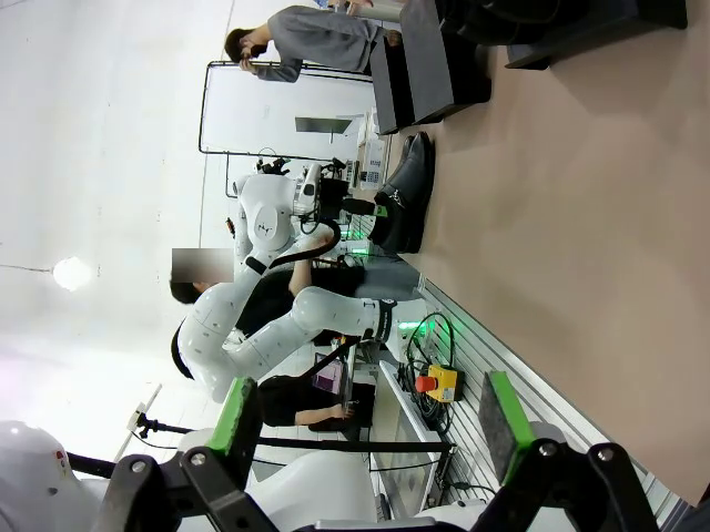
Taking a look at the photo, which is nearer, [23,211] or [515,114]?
[515,114]

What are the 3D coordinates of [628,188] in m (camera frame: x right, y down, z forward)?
(0.238, -0.074, 0.289)

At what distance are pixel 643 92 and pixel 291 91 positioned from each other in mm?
4621

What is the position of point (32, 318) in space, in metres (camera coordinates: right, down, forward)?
(-4.182, 0.582, 3.977)

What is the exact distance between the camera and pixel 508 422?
10.5 cm

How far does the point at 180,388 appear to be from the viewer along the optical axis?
376.3cm

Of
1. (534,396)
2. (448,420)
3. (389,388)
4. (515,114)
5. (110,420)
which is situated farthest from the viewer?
(110,420)

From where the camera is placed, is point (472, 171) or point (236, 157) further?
point (236, 157)

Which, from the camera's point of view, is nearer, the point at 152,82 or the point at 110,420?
the point at 110,420

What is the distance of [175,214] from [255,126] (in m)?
1.374

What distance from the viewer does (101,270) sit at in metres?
4.201

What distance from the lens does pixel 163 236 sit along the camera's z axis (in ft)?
14.240

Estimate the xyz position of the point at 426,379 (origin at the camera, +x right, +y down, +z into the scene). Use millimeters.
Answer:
(160, 241, 883)

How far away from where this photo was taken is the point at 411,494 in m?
0.983

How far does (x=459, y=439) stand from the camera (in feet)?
2.821

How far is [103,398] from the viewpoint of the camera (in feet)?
10.759

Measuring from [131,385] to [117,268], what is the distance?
148.7 centimetres

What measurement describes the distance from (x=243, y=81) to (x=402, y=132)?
3.811 metres

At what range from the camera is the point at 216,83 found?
13.382 ft

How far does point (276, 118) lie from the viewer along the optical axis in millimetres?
4356

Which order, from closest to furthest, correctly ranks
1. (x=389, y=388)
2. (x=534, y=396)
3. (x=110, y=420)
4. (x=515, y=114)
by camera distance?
1. (x=515, y=114)
2. (x=534, y=396)
3. (x=389, y=388)
4. (x=110, y=420)

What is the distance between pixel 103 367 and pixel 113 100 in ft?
10.045

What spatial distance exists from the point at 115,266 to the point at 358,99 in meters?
3.564
